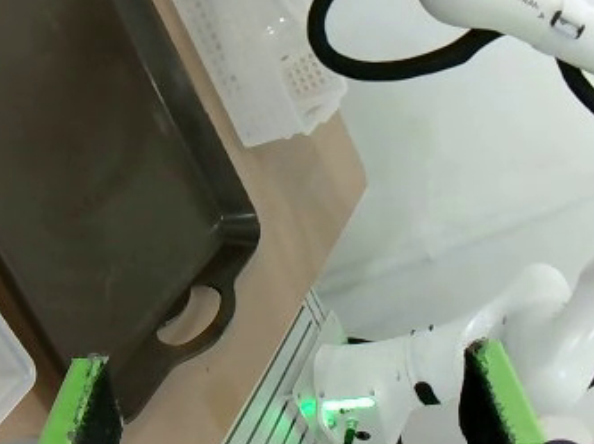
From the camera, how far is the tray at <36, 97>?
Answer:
Around 414 millimetres.
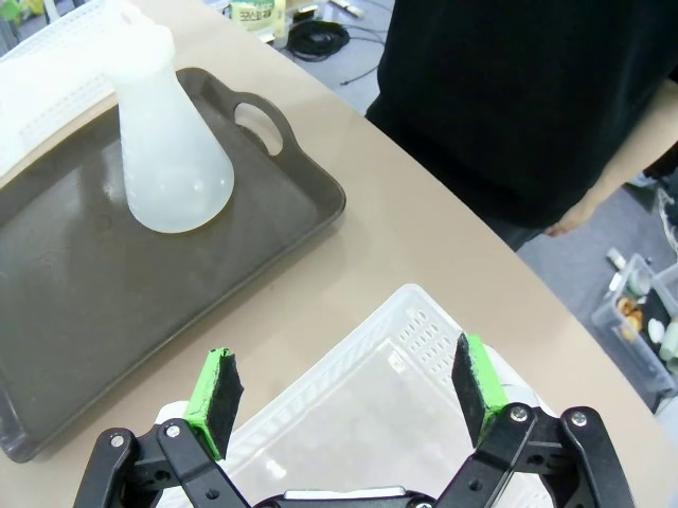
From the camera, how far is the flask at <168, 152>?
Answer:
Around 255 millimetres.
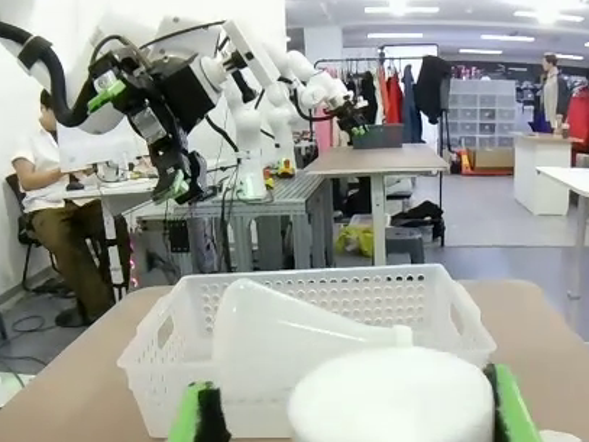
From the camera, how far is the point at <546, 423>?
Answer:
Around 366 millimetres.
